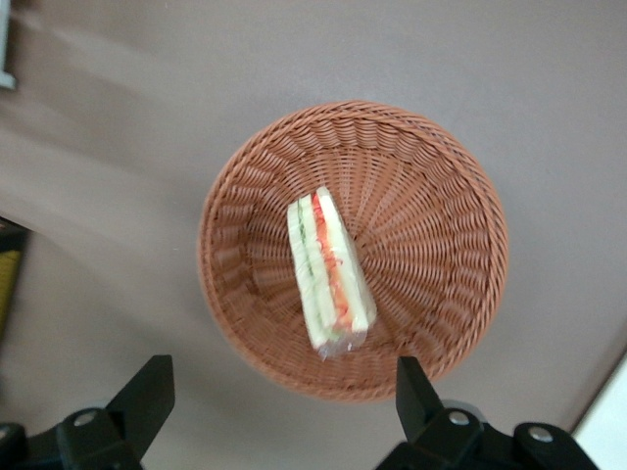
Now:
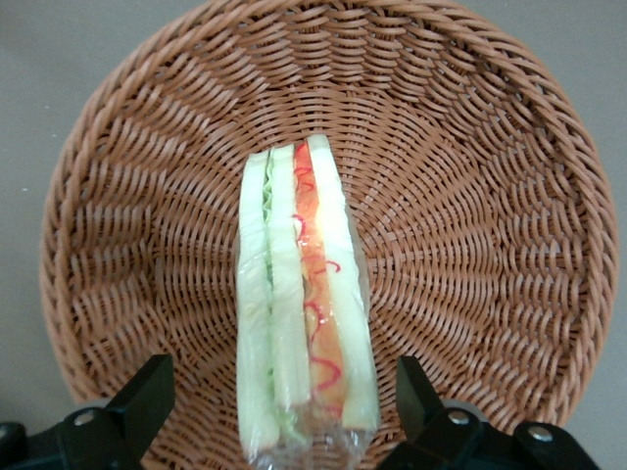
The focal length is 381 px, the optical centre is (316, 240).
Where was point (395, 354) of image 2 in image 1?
[400, 295]
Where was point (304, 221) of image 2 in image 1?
[322, 242]
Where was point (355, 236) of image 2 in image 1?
[349, 242]
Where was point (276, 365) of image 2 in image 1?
[320, 312]
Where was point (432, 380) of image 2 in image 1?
[425, 305]
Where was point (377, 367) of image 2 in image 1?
[391, 304]
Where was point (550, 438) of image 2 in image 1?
on the gripper
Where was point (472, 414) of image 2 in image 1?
on the gripper
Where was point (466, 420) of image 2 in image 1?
on the gripper
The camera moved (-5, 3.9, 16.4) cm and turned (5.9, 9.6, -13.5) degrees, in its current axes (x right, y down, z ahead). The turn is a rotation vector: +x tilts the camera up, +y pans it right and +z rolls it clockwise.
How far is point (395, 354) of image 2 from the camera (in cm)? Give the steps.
Match in image 1: (400, 295)
Lens distortion: small
Corrected for the turn = (400, 295) rotated by (-5.9, -9.6, 13.5) degrees = (317, 345)
Parallax in x = 317 - 395 = -78 px
Pixels from centre = 317 - 316 = 1 px
Depth = (focal length * move right - pixels from centre * move ahead) / parallax = (381 * (-5) - 1 * 16.4) / (-78) = (-1905 - 16.4) / (-78) = -1921.4 / (-78) = 24.6 cm
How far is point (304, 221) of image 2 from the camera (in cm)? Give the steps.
Match in image 1: (322, 242)
Lens distortion: small
Corrected for the turn = (322, 242) rotated by (-5.9, -9.6, 13.5) degrees = (253, 275)
Parallax in y = 275 - 221 = 54 px
Pixels from centre = 275 - 240 = 35 px
Depth = (focal length * move down - pixels from centre * move ahead) / parallax = (381 * 3.9 - 35 * 16.4) / 54 = (1485.9 - 574) / 54 = 911.9 / 54 = 16.9 cm
